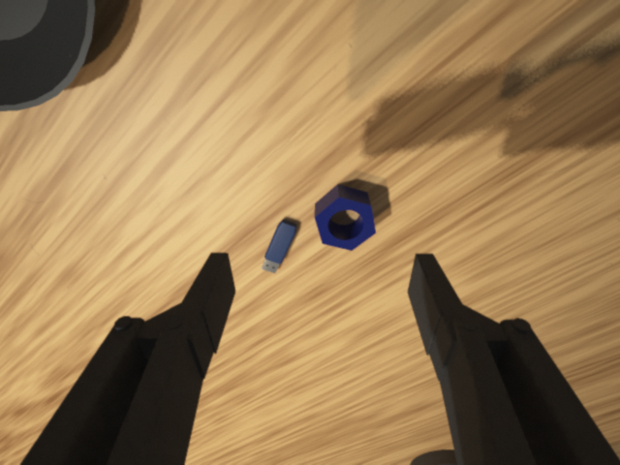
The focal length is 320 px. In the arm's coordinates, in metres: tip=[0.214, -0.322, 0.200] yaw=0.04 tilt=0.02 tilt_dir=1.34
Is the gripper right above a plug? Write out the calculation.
Plug: at (279, 245)
Spot straight below the gripper: (321, 173)
Offset right in the image ≈ -0.031 m
Offset up in the image ≈ -0.056 m
Image right, in the arm's axes = (cos(yaw), sin(yaw)) = (cos(0.04), sin(0.04)) = (0.999, 0.040)
Image up, in the arm's axes = (-sin(yaw), cos(yaw)) = (-0.040, 0.999)
Move = offset right × image right + offset up × image up = -0.031 × (0.999, 0.040) + (-0.056) × (-0.040, 0.999) = (-0.029, -0.057) m
New position = tip + move = (0.214, -0.322) + (-0.029, -0.057) = (0.185, -0.379) m
Length of the move = √((-0.029)² + (-0.057)²) = 0.064 m
Lined up (within 0.02 m)? 0.064 ≥ 0.02, so no
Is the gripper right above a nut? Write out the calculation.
Nut: at (349, 231)
Spot straight below the gripper: (321, 173)
Offset right in the image ≈ 0.020 m
Offset up in the image ≈ -0.041 m
Image right, in the arm's axes = (cos(yaw), sin(yaw)) = (cos(0.04), sin(0.04)) = (0.999, 0.040)
Image up, in the arm's axes = (-sin(yaw), cos(yaw)) = (-0.040, 0.999)
Move = offset right × image right + offset up × image up = 0.020 × (0.999, 0.040) + (-0.041) × (-0.040, 0.999) = (0.022, -0.040) m
New position = tip + move = (0.214, -0.322) + (0.022, -0.040) = (0.236, -0.362) m
Length of the move = √(0.022² + (-0.040)²) = 0.046 m
Lined up (within 0.02 m)? 0.046 ≥ 0.02, so no
